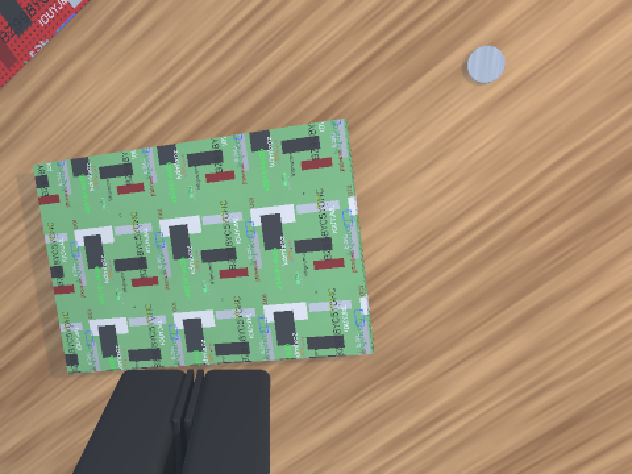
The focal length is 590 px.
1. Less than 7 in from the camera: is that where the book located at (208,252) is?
No
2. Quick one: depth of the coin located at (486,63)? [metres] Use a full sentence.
From the lens, the coin located at (486,63) is about 0.321 m away.
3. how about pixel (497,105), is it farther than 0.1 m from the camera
Yes
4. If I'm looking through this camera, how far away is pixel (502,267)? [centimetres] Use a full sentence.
Looking through the camera, pixel (502,267) is about 33.4 cm away.
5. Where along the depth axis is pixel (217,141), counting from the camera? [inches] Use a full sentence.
The depth of pixel (217,141) is 13.5 in.
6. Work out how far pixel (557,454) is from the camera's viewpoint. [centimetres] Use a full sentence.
The distance from the camera to pixel (557,454) is 34.1 cm.
